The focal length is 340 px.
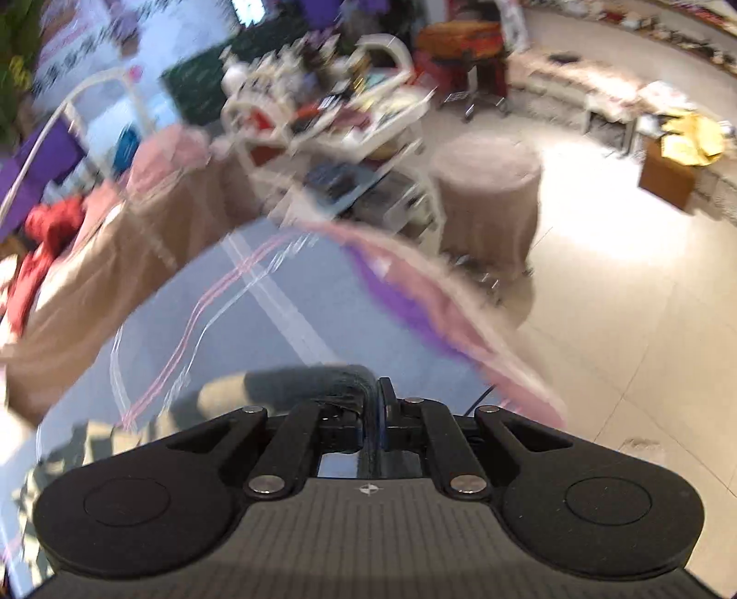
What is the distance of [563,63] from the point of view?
1581 mm

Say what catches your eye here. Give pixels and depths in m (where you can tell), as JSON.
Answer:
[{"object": "sheet", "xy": [258, 323]}, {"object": "dark ribbed sleeve cuff", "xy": [323, 383]}, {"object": "round covered stool", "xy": [488, 194], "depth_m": 0.733}]

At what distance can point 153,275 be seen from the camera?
1.03 metres

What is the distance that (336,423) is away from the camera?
0.09 meters

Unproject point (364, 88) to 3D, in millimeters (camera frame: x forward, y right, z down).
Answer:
(819, -26, -614)

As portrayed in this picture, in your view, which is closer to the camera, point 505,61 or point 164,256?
point 164,256

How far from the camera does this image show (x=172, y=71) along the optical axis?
218.3 cm

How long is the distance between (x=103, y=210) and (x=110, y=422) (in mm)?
948

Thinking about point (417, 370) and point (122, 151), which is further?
point (122, 151)

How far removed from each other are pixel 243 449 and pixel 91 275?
119.4cm

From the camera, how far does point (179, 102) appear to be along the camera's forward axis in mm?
2404

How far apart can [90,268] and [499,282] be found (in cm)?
127.4

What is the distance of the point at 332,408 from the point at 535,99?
95.52 inches

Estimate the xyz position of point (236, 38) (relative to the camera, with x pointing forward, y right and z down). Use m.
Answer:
(2.277, -1.284, -2.526)

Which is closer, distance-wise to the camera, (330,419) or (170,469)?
(170,469)

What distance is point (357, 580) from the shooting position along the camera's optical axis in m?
0.04

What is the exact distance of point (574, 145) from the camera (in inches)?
66.35

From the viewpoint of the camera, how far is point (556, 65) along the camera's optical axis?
5.173 feet
